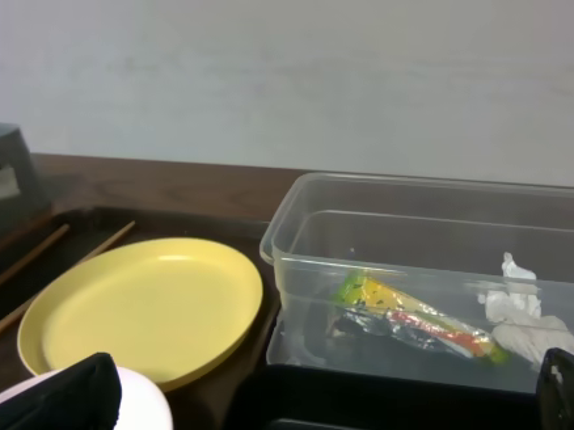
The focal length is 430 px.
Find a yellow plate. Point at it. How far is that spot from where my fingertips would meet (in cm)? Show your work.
Where the fingertips would meet: at (319, 390), depth ≈ 9.5 cm
Yellow plate: at (156, 306), depth ≈ 36.2 cm
Forward = object depth − fingertip depth = 36.2 − 9.5 = 26.7 cm
Right of the fingertips ≈ -13.9 cm
Down from the fingertips ≈ 2.7 cm
Straight-line distance = √(forward² + right² + down²) = √(26.7² + (-13.9)² + 2.7²) = 30.2 cm
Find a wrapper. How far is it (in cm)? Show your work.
Location: (383, 308)
Opposite edges: (339, 290), (483, 358)
Size in the image = √((483 − 339)² + (358 − 290)²) = 159 px
Real size ≈ 10.6 cm
Depth = focal length × real size ÷ size in the image = 430 × 10.6 ÷ 159 = 28.7 cm
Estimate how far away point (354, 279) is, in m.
0.26
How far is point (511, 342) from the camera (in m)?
0.27
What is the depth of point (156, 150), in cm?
65.8
